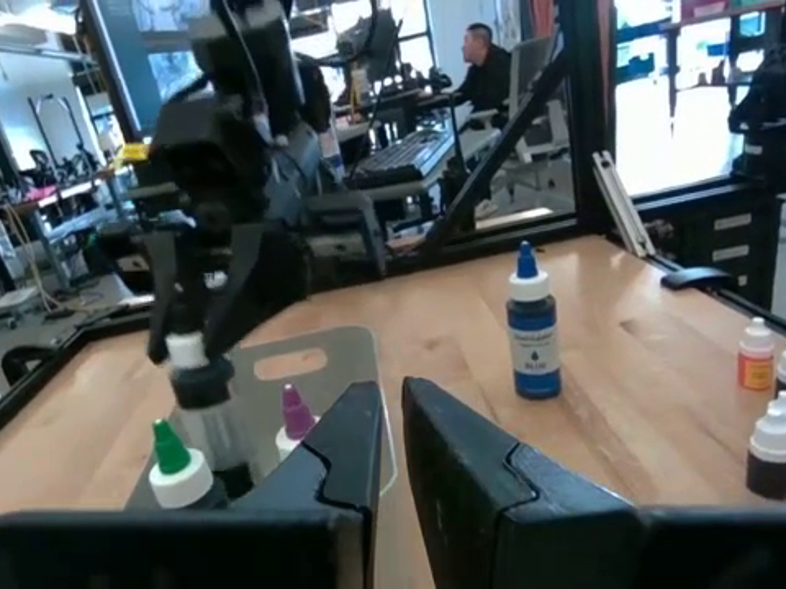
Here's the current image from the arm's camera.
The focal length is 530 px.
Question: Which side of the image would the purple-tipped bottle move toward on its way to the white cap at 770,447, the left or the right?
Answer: Right

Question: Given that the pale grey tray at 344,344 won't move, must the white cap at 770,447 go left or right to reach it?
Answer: Left

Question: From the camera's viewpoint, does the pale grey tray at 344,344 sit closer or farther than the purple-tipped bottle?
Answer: Farther

